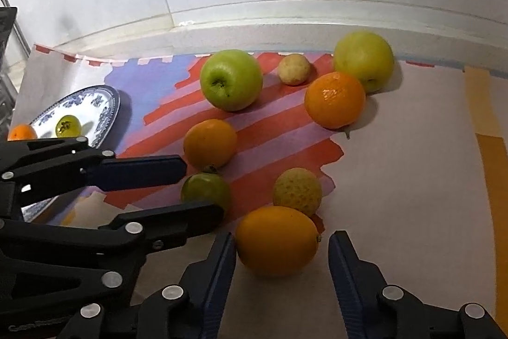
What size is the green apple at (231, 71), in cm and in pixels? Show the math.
Actual size ≈ 4.7 cm
Edges: (231, 49), (231, 111)
Size in the image = 111 - 49 = 62 px
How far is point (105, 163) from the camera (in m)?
0.13
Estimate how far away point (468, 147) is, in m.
0.17
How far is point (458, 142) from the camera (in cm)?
17.1
